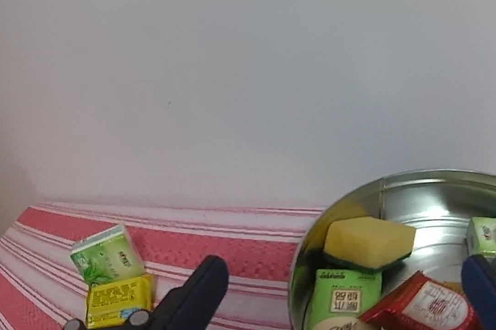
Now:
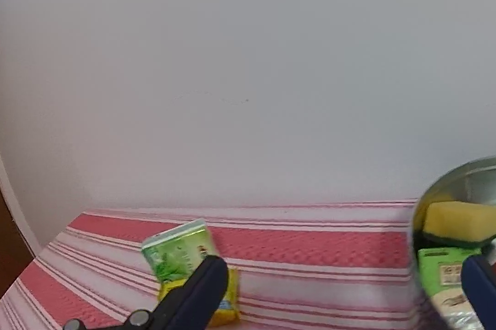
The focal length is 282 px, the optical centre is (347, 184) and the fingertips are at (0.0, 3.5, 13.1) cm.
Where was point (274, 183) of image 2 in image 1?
[195, 186]
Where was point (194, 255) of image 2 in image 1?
[116, 261]
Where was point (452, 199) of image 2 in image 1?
[362, 214]
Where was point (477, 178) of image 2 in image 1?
[393, 193]
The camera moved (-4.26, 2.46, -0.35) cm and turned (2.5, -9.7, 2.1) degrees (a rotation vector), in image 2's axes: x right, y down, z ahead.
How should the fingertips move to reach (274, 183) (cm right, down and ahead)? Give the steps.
Match in image 1: (195, 186)
Lens distortion: too large to triangulate
Depth by eye ~ 35.4 cm
Right of the camera ~ -9.3 cm
Down from the camera ~ -0.2 cm
Offset = (right, down, depth) - fingertips = (-9.3, -0.2, 35.4) - (0.0, 3.5, 13.1) = (-9.3, -3.7, 22.3) cm
Between the fingers? no
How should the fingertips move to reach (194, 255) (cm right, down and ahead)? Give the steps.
Match in image 1: (116, 261)
Lens distortion: too large to triangulate
Depth by eye ~ 23.3 cm
Right of the camera ~ -14.4 cm
Down from the camera ~ 6.7 cm
Offset = (right, down, depth) - fingertips = (-14.4, 6.7, 23.3) - (0.0, 3.5, 13.1) = (-14.4, 3.2, 10.2) cm
Between the fingers? no
